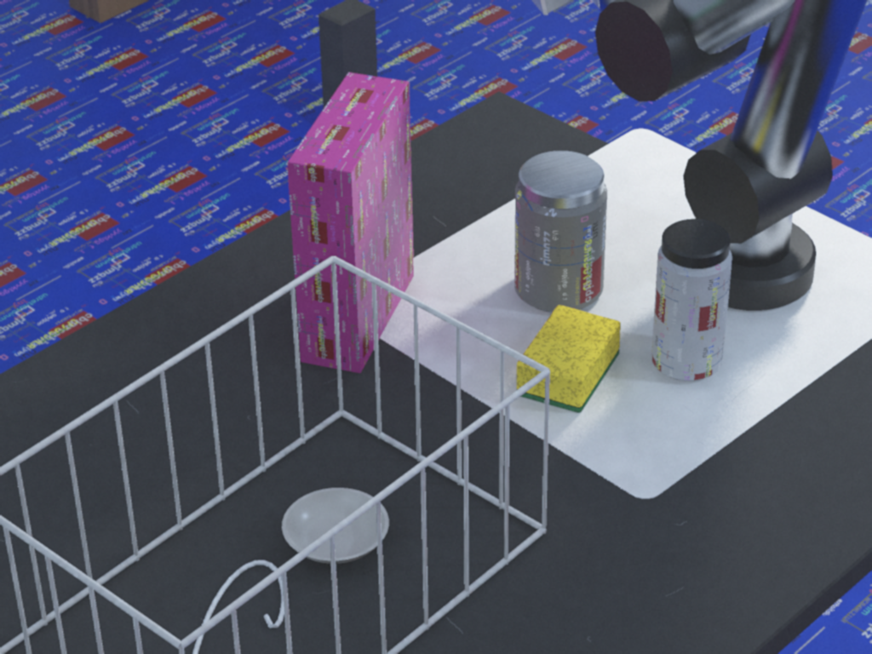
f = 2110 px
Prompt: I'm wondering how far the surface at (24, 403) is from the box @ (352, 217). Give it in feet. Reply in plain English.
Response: The 3D distance between the box @ (352, 217) and the surface at (24, 403) comes to 1.1 feet.

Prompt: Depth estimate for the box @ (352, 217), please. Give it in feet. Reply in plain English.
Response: The range from the camera to the box @ (352, 217) is 6.0 feet.

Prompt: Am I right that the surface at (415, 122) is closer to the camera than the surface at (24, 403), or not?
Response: No.

